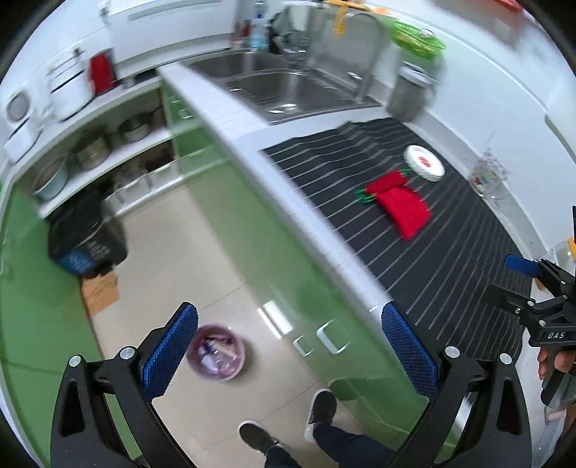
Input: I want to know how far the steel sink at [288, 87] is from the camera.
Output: 634 millimeters
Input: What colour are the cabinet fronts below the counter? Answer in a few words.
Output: Green
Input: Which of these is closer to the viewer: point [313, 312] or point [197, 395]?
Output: point [313, 312]
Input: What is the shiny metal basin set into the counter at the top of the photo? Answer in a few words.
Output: A sink
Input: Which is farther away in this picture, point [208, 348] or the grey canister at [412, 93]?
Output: point [208, 348]
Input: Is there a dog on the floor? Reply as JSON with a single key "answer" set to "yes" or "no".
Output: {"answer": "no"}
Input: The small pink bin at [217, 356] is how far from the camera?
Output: 795 millimeters
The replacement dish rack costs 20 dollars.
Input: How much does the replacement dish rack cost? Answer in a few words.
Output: 20 dollars
